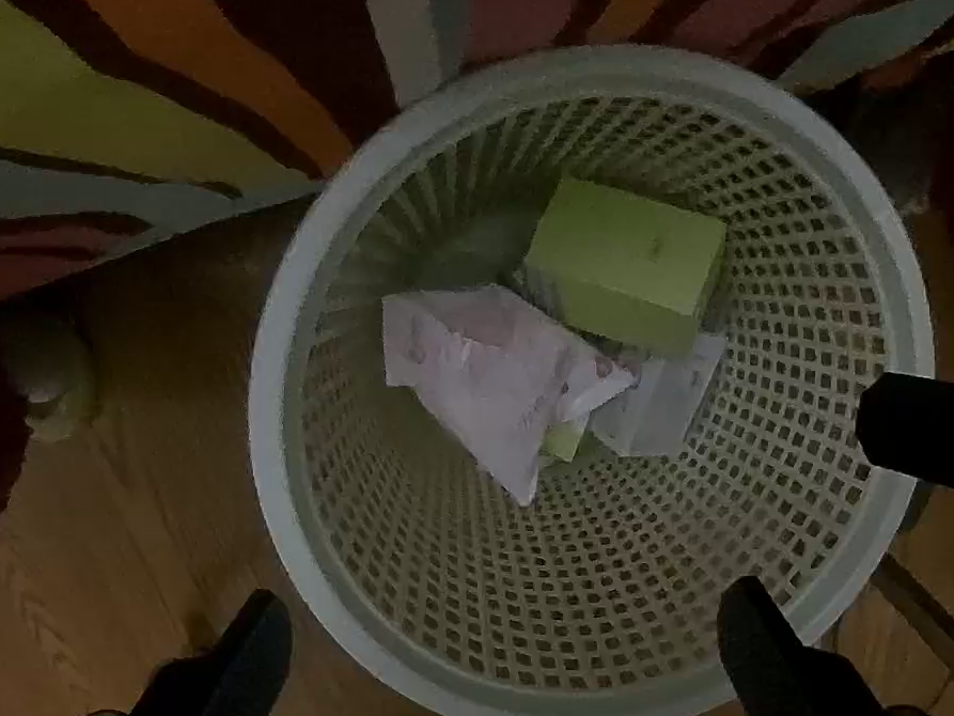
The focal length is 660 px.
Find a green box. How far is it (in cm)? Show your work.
Pixel: (624, 266)
Edge pixels: (533, 239), (711, 293)
Span in the image = √((711 − 533)² + (293 − 239)²) = 186 px
True span ≈ 8.4 cm
Depth = focal length × true span / span in the image = 660 × 8.4 / 186 = 29.8 cm
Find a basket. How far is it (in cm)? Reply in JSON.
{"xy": [565, 613], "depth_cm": 29.4}
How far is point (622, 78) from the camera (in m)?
0.178
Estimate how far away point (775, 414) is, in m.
0.308
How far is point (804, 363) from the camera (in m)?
0.284
